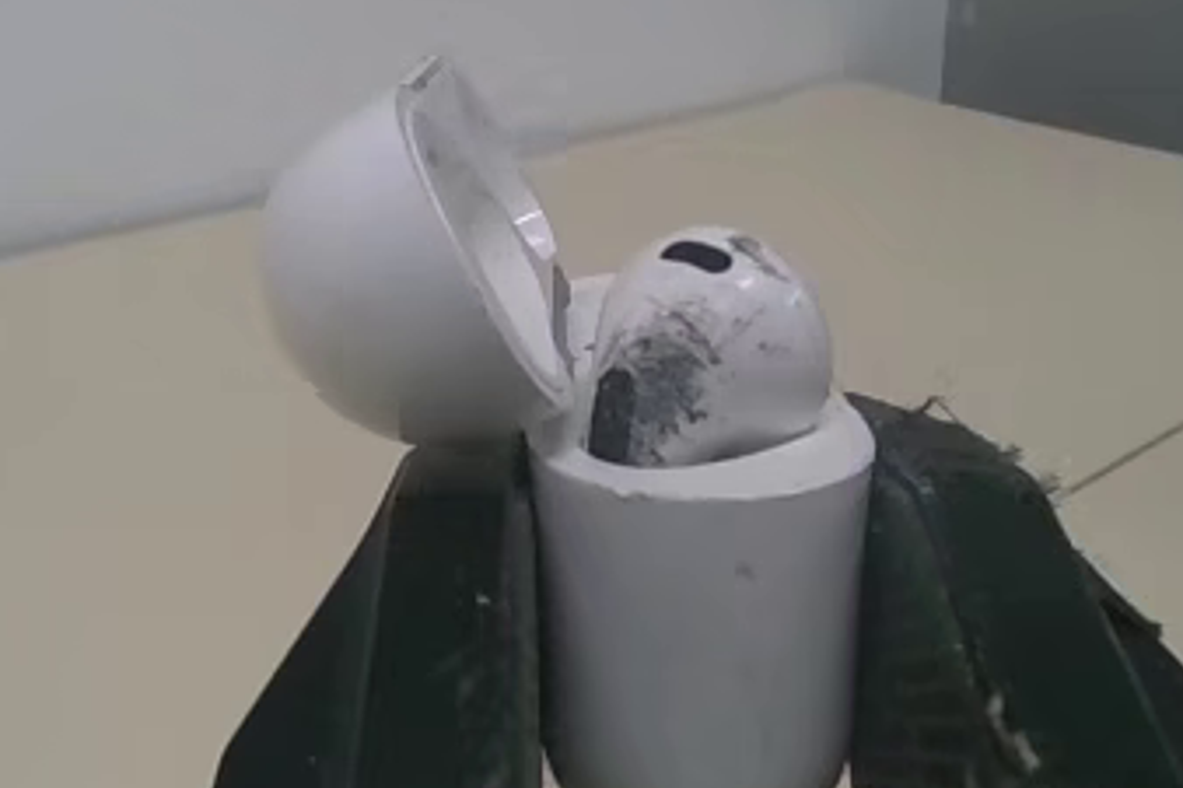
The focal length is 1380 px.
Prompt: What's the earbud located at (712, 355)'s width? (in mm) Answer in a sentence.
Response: A gripper closing on the earbud located at (712, 355) needs an opening of about 13 millimetres.

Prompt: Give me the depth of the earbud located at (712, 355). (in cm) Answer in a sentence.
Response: Relative to the camera, the earbud located at (712, 355) sits at a depth of 7.7 centimetres.

